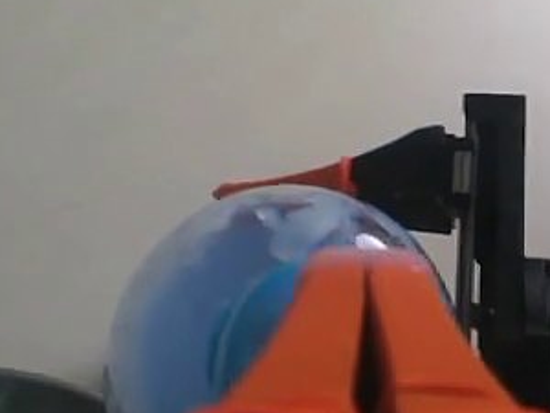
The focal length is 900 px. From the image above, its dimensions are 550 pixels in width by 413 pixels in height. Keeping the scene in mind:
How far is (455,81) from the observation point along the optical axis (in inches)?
18.27

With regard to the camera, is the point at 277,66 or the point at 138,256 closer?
the point at 138,256

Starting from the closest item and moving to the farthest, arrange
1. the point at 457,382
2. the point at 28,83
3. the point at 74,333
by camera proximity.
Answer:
1. the point at 457,382
2. the point at 74,333
3. the point at 28,83

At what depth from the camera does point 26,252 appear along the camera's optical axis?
0.388 metres

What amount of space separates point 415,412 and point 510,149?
17.9cm

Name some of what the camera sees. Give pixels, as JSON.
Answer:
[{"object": "bottle", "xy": [211, 312]}]

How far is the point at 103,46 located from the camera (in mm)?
428

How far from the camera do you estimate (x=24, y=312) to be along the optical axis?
379mm

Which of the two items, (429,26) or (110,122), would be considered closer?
(110,122)

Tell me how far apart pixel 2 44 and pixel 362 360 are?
13.92 inches

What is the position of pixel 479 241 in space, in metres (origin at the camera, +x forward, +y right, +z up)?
(0.250, 0.057, -0.010)

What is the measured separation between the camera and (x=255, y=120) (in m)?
0.431

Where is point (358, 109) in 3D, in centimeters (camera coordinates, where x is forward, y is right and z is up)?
(44.5, 4.1, 4.8)

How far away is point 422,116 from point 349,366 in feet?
1.221

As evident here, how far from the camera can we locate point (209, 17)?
0.446 metres

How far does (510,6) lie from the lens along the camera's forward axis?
49.1cm

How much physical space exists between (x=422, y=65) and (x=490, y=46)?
4.5cm

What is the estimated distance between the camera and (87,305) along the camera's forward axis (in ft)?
1.263
